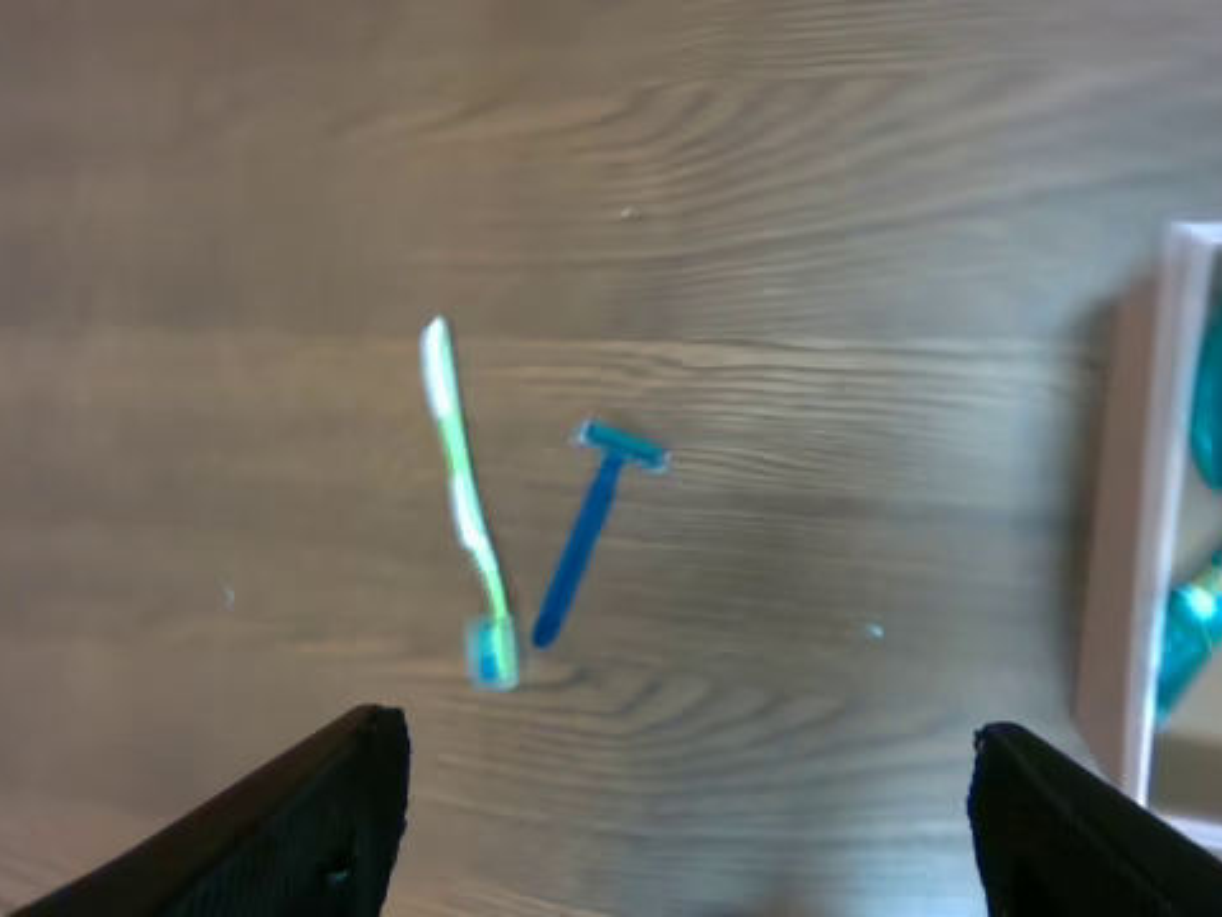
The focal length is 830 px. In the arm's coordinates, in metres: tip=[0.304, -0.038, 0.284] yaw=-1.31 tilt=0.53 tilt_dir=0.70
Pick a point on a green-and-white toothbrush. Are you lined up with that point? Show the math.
Green-and-white toothbrush: pixel (492, 645)
Going straight down, the gripper lands at: (838, 549)
Error right in the image ≈ -0.173 m
Error up in the image ≈ -0.054 m
Image right, in the arm's axes = (cos(yaw), sin(yaw)) = (cos(-1.31), sin(-1.31)) = (0.258, -0.966)
Image up, in the arm's axes = (-sin(yaw), cos(yaw)) = (0.966, 0.258)
Move = error right · image right + error up · image up = -0.173 · (0.258, -0.966) + (-0.054) · (0.966, 0.258) = (-0.097, 0.153) m
New position = tip + move = (0.304, -0.038) + (-0.097, 0.153) = (0.207, 0.115) m
Distance to move = √((-0.097)² + 0.153²) = 0.181 m
Lined up (within 0.02 m)? 0.181 ≥ 0.02, so no
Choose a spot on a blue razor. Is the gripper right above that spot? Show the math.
Blue razor: pixel (622, 447)
Going straight down, the gripper lands at: (838, 549)
Error right in the image ≈ -0.102 m
Error up in the image ≈ 0.047 m
Image right, in the arm's axes = (cos(yaw), sin(yaw)) = (cos(-1.31), sin(-1.31)) = (0.258, -0.966)
Image up, in the arm's axes = (-sin(yaw), cos(yaw)) = (0.966, 0.258)
Move = error right · image right + error up · image up = -0.102 · (0.258, -0.966) + 0.047 · (0.966, 0.258) = (0.019, 0.111) m
New position = tip + move = (0.304, -0.038) + (0.019, 0.111) = (0.323, 0.073) m
Distance to move = √(0.019² + 0.111²) = 0.113 m
Lined up (within 0.02 m)? 0.113 ≥ 0.02, so no
